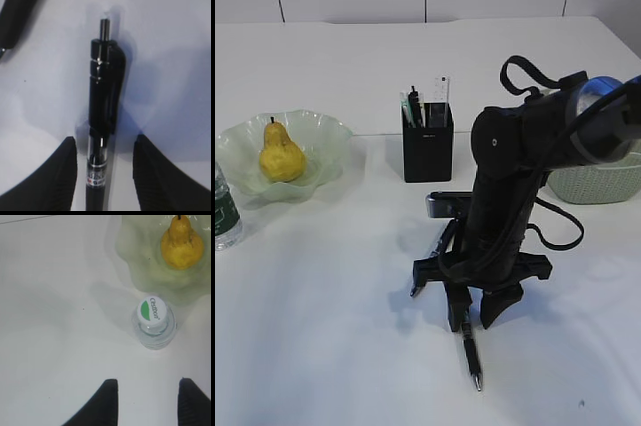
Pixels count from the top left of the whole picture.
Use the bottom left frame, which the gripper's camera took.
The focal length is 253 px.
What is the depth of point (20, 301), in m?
0.461
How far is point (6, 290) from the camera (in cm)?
46.6
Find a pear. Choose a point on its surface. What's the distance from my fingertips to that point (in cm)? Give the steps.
Where the fingertips would meet: pixel (147, 397), depth ≈ 12.0 cm
Pear: pixel (182, 248), depth ≈ 39.5 cm
Forward = object depth − fingertip depth = 39.5 − 12.0 = 27.5 cm
Right of the fingertips ≈ 5.9 cm
Down from the fingertips ≈ -15.8 cm
Distance = √(forward² + right² + down²) = √(27.5² + 5.9² + (-15.8)²) = 32.3 cm
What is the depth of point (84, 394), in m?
0.427
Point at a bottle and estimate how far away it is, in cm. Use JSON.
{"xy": [153, 321], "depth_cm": 26.1}
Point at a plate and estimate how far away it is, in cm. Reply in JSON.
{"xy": [132, 261], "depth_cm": 42.9}
